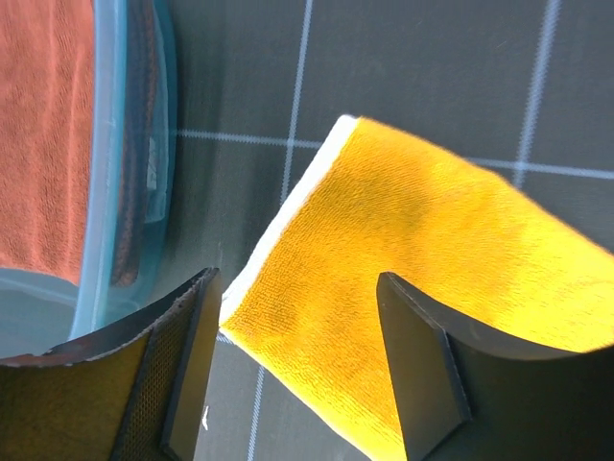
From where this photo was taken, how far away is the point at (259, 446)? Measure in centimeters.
About 20.4 centimeters.
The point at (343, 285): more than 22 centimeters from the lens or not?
No
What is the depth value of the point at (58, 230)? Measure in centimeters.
Somewhere near 18.7 centimeters.
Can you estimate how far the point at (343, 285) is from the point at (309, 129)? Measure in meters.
It's about 0.077 meters.
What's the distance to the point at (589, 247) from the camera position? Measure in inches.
Approximately 5.9 inches.
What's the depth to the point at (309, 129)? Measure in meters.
Its depth is about 0.182 meters.
